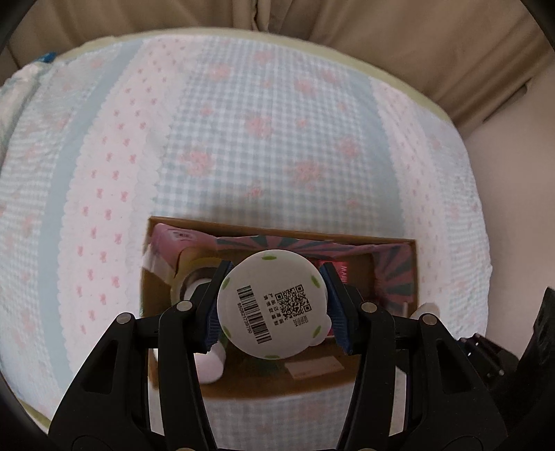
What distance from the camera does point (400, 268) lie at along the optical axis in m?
0.258

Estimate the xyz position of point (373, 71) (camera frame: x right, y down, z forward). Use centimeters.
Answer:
(27.6, -41.1, 47.3)

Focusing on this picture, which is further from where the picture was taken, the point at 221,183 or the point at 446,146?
the point at 446,146

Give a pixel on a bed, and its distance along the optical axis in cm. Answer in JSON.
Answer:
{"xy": [277, 138], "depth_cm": 31.9}

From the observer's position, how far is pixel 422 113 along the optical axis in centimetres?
48.8

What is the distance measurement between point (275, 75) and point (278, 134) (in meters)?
0.152

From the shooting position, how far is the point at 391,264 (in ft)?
0.912

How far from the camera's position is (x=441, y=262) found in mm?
350

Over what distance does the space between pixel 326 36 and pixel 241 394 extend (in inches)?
32.74

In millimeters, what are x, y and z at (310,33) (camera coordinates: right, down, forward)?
(105, -587, 508)

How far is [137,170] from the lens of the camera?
0.255 m

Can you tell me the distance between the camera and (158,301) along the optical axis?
176 mm

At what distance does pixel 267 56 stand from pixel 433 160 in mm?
478

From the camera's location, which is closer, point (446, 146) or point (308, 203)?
point (308, 203)

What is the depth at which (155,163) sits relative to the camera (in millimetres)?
264

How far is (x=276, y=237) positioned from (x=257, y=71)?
0.337 meters

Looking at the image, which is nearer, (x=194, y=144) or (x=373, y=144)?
(x=194, y=144)

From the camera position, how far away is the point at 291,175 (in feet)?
1.013
